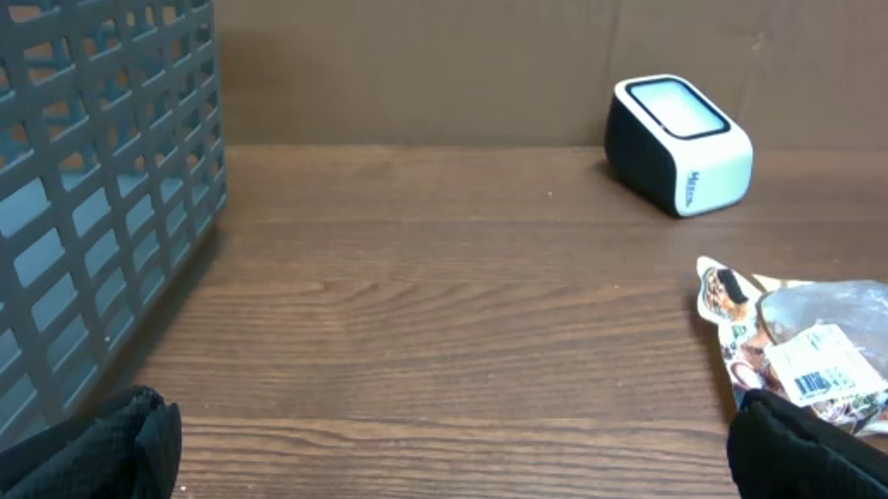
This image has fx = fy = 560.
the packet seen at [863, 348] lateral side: Right
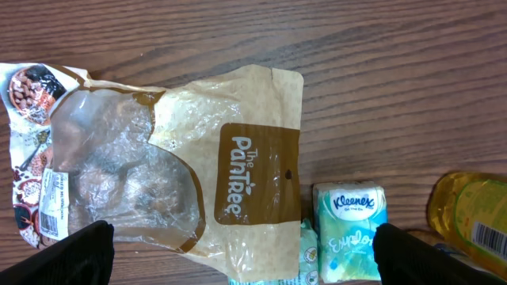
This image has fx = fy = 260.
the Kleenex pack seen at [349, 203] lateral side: Right
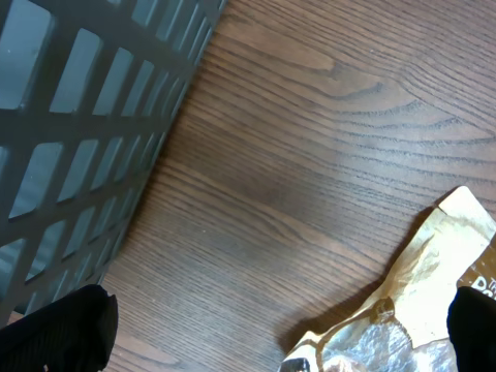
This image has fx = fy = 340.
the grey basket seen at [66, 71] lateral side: Left
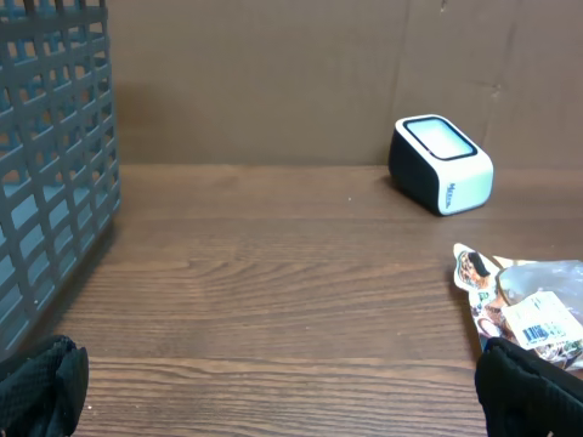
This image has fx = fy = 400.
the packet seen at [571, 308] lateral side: Right
